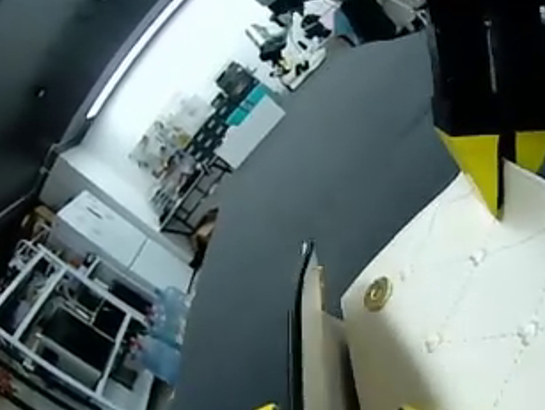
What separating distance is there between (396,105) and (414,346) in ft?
1.388

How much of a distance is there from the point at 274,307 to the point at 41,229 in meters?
5.324

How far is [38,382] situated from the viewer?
2518mm

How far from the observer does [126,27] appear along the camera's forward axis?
4.750 meters

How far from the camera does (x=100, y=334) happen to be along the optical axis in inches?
137.35

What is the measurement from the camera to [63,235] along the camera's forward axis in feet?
14.874

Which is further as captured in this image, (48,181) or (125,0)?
(48,181)

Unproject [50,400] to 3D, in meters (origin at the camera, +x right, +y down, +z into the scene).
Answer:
(-2.000, 1.507, 2.505)

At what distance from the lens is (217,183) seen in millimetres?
5431

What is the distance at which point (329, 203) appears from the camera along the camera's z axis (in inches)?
17.53

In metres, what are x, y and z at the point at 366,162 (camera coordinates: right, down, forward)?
(0.110, -0.053, 0.438)

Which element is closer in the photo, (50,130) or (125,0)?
(125,0)

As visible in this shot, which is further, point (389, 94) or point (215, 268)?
point (215, 268)

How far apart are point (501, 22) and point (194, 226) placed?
5.628 m

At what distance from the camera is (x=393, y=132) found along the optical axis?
43.5 cm

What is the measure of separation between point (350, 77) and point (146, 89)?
206.59 inches

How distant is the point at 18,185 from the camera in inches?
194.72

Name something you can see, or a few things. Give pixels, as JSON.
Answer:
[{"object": "thin upright bag panel", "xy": [323, 389]}]
